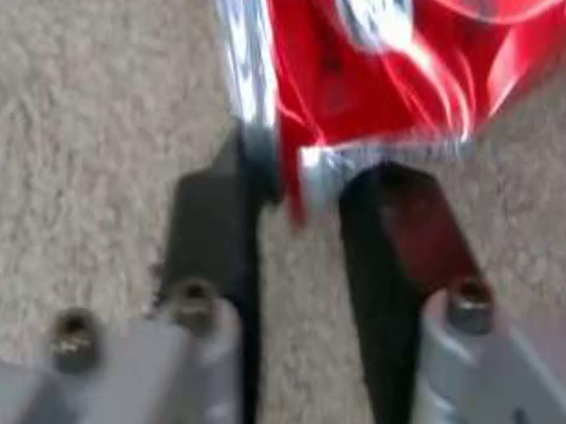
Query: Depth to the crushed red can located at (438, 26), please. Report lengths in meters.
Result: Roughly 0.101 m.
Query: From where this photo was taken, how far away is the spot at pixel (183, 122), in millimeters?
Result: Around 155 mm.
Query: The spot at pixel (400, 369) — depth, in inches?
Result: The camera is 3.5 in from the spot at pixel (400, 369).
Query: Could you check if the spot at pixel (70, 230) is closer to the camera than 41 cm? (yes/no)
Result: yes
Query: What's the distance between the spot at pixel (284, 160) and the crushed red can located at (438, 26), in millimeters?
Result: Roughly 32 mm in a straight line.
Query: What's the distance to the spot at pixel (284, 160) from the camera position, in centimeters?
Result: 10.8 cm from the camera.
